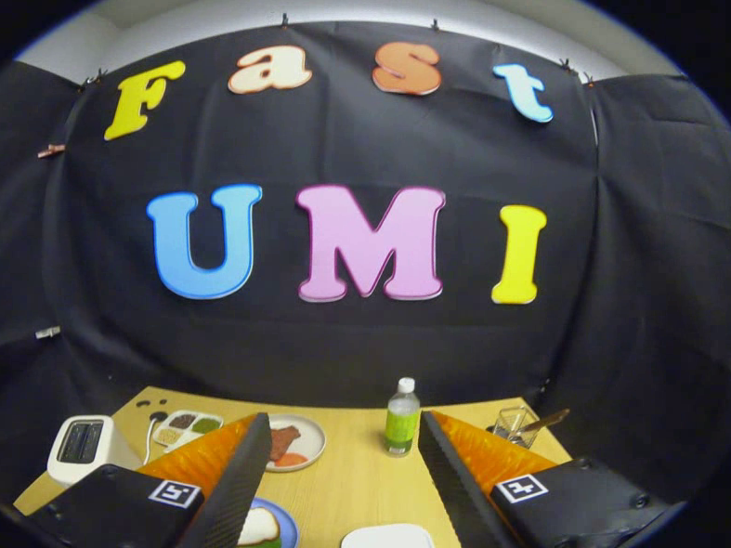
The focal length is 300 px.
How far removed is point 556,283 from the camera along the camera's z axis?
812mm

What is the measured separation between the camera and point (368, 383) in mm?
780

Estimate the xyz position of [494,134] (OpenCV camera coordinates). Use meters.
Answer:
(0.371, -0.466, 0.733)

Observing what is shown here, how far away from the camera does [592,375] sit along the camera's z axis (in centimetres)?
78.4

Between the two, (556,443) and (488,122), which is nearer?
(556,443)

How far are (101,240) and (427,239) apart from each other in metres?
0.97

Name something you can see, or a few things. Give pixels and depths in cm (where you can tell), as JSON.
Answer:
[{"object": "pale bread slice", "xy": [259, 525]}, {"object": "bench", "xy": [347, 483], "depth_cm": 44.1}]

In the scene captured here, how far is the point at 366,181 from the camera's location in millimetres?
718

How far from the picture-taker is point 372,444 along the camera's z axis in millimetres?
574

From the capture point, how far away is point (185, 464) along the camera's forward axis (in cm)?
7.4

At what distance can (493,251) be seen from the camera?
2.534 feet

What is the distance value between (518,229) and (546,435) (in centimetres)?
62.7

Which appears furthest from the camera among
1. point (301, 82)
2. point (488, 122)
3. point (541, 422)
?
point (488, 122)

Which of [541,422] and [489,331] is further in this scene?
[489,331]

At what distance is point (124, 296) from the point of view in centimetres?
70.9

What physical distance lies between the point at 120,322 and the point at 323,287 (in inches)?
26.45

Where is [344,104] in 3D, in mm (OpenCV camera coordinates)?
(-48, -515, 685)

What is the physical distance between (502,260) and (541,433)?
21.01 inches
